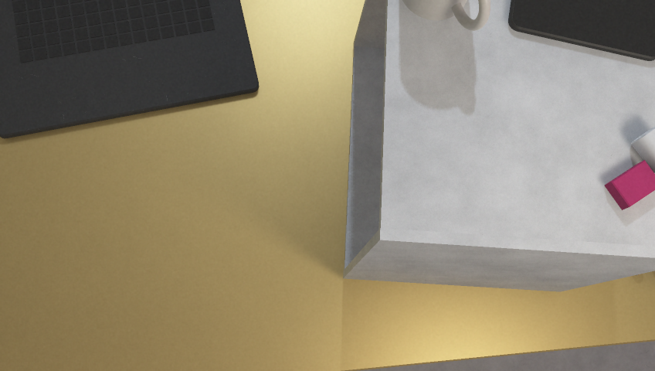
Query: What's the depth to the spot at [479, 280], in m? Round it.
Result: 0.83 m
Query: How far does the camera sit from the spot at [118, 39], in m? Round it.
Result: 0.92 m
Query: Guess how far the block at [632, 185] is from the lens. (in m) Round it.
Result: 0.60 m
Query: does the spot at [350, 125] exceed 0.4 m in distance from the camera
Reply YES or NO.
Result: YES
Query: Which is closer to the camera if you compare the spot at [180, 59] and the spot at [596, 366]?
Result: The spot at [180, 59]
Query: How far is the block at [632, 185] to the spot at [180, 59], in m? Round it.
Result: 0.60 m
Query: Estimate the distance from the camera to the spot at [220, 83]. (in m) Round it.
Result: 0.91 m
